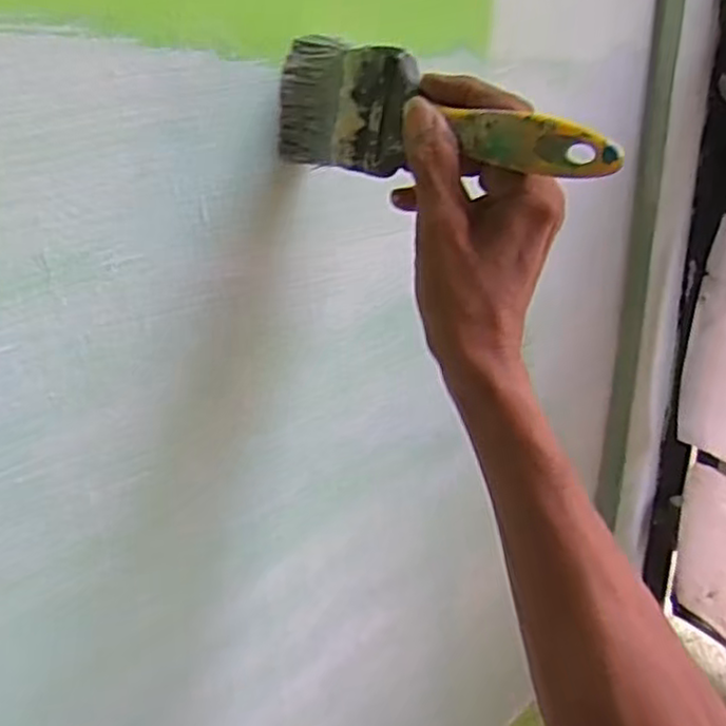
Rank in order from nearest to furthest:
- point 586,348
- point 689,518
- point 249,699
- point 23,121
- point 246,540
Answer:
point 23,121, point 246,540, point 249,699, point 586,348, point 689,518

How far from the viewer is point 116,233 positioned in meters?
0.37

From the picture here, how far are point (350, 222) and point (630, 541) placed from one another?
72.9cm

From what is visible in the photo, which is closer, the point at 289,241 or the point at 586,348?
the point at 289,241

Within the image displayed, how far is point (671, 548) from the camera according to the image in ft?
3.32

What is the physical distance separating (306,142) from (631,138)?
1.467ft

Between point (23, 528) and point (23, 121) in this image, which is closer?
point (23, 121)

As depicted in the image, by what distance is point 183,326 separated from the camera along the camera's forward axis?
1.361 feet

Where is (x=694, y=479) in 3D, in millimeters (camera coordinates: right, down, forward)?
(419, 147, 957)

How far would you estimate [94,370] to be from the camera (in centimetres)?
38.6

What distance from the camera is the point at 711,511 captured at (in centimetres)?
92.6

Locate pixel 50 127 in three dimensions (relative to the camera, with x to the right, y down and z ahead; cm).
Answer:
(-13.7, -10.3, 33.1)

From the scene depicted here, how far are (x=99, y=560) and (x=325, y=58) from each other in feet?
0.98

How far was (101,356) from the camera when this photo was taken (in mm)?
387

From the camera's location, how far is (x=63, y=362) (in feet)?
1.22

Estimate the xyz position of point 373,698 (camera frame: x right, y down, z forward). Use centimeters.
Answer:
(1.0, 31.8, 72.0)

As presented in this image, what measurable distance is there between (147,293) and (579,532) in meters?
0.24

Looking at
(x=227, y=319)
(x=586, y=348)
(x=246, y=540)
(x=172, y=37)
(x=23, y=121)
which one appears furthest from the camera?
(x=586, y=348)

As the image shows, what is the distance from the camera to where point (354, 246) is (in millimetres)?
485

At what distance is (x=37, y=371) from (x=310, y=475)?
0.734ft

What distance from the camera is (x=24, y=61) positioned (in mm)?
314

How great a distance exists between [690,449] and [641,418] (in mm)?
98

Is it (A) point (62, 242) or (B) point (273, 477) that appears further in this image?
(B) point (273, 477)
